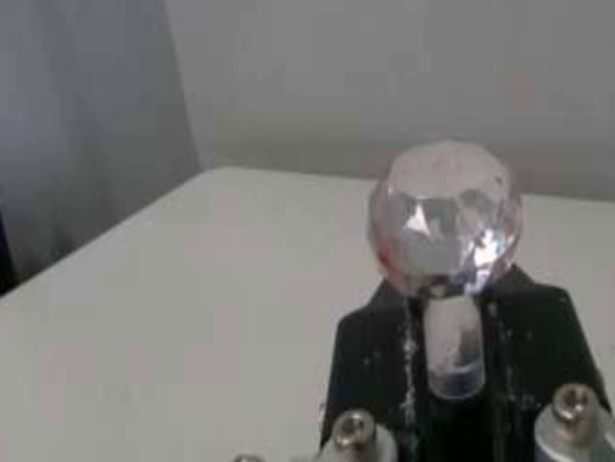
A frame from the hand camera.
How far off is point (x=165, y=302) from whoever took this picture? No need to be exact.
Around 42 cm.
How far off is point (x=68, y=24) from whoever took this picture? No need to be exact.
Around 74 cm.
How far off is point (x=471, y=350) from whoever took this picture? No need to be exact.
Around 11 cm.
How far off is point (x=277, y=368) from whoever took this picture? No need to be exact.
Around 33 cm.
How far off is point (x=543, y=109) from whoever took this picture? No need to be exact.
Around 39 cm.
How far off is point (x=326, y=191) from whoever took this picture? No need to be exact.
Around 49 cm.
